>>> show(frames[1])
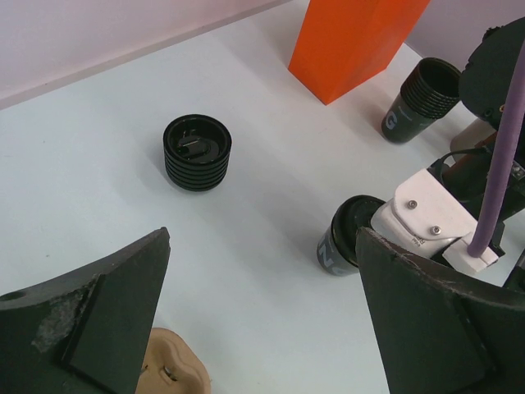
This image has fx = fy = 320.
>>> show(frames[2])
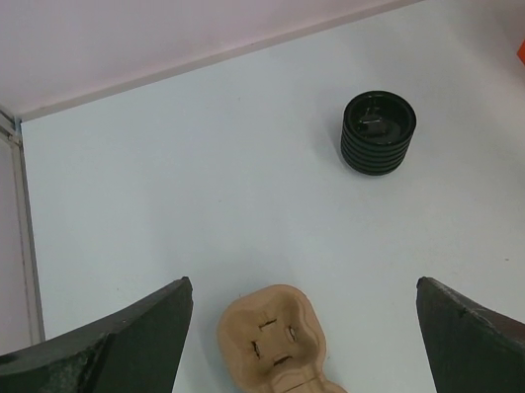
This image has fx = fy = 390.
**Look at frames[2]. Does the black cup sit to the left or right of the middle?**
Right.

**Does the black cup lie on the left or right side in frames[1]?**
Right.

